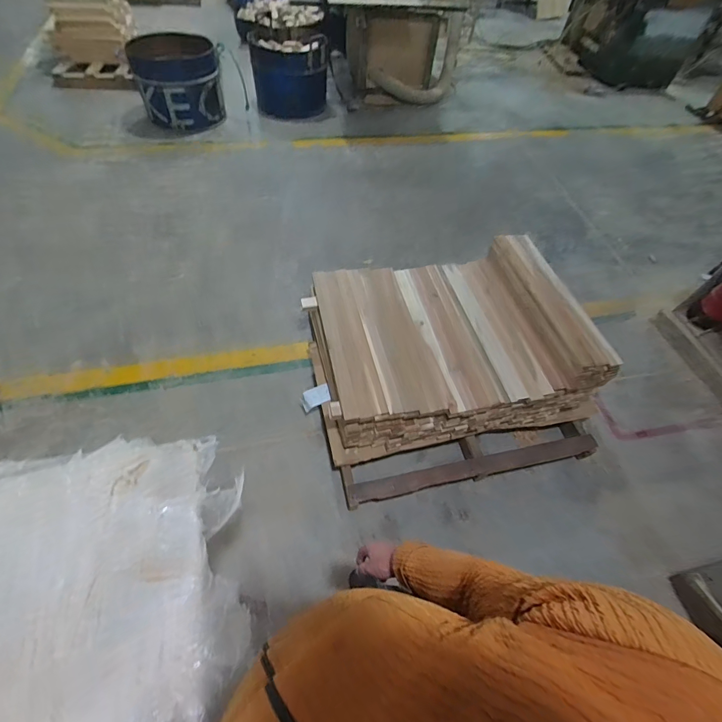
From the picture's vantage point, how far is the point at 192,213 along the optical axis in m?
2.228

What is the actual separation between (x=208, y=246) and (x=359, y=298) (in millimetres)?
1064

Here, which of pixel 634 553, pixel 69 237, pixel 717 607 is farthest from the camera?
pixel 69 237

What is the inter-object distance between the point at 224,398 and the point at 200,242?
1.058 metres

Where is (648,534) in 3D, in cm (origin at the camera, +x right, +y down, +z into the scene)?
(107.1, 64.5, 141.7)

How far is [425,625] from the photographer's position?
27.5 centimetres

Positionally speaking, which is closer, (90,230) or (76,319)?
(76,319)

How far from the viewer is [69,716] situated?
0.482m

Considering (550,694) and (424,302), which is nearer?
(550,694)

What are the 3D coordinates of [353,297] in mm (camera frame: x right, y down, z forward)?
(-30, -256, 1539)

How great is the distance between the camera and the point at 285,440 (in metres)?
1.382

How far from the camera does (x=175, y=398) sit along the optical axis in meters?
1.518

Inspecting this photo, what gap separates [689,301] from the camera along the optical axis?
1722 mm

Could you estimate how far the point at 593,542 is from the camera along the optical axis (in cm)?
128.7

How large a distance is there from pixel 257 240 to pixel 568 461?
1870 millimetres

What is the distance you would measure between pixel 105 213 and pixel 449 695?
106.86 inches

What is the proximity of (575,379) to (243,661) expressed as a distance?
125.8 cm

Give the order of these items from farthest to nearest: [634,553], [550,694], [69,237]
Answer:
[69,237]
[634,553]
[550,694]

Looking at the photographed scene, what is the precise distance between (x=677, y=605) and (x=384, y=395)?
1126mm

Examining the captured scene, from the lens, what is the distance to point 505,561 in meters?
1.305

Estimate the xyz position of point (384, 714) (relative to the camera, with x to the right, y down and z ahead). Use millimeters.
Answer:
(14, 200, 216)

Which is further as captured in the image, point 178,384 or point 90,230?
point 90,230

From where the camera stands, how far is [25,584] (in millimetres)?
560
